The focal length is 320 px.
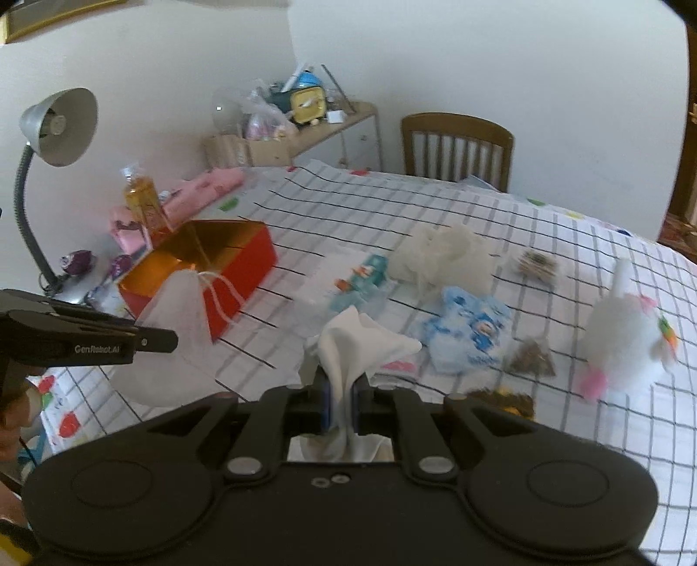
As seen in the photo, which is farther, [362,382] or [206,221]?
[206,221]

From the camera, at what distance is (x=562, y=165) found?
94.3 centimetres

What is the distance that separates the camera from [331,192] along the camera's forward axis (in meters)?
0.631

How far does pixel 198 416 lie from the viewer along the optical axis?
0.078 meters

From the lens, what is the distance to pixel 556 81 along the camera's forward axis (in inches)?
29.50

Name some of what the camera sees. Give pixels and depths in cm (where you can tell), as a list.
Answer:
- translucent white drawstring pouch [178,322]: 24.9 cm
- crumpled white cloth [353,344]: 13.5 cm
- fluffy white plush toy [623,340]

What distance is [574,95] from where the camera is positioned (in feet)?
2.436

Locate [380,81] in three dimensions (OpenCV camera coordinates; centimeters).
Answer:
(15.3, -86.4, 108.0)

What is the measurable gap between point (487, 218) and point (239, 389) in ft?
1.492

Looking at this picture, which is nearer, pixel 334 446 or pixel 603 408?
pixel 334 446

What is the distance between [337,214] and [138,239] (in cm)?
44.2

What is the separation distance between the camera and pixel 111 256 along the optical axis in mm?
612

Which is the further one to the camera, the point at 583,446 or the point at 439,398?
the point at 439,398

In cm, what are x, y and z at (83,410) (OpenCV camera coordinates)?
(-34.2, 15.0, 30.7)

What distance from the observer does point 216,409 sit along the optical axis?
79mm

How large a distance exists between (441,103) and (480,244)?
0.969 metres

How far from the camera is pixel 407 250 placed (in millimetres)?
400

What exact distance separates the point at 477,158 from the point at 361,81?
0.565 m
